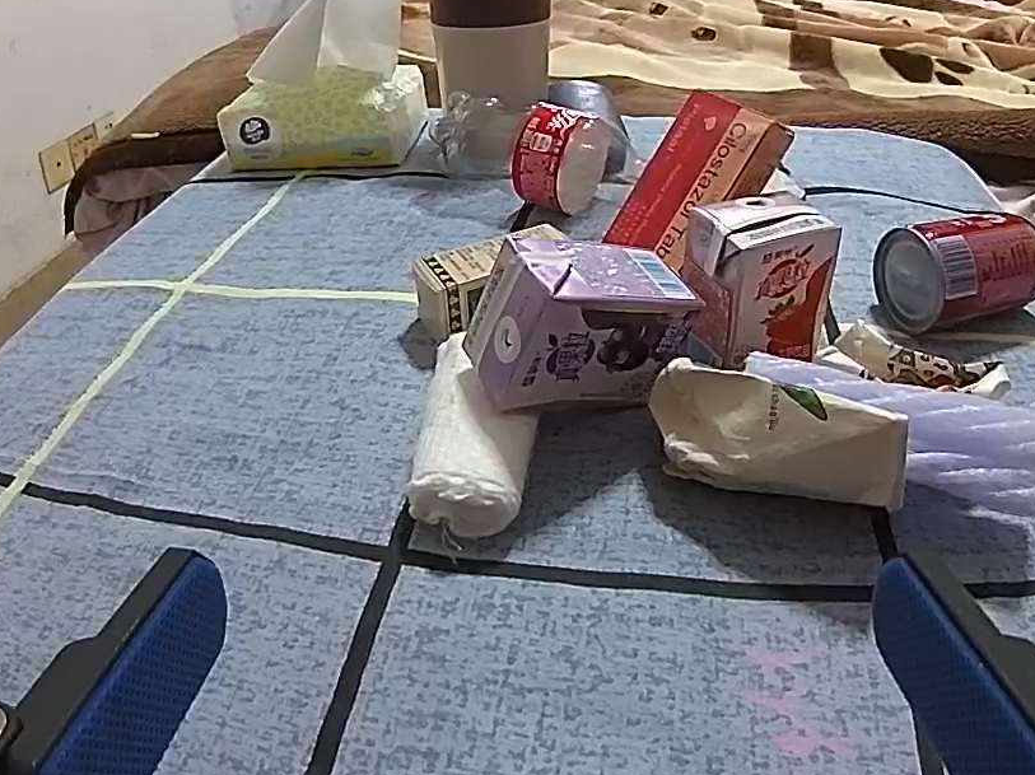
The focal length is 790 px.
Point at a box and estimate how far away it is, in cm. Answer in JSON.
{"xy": [572, 317], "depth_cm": 25.7}
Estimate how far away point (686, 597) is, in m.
0.227
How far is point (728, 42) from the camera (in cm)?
105.7
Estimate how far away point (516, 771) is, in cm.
17.8
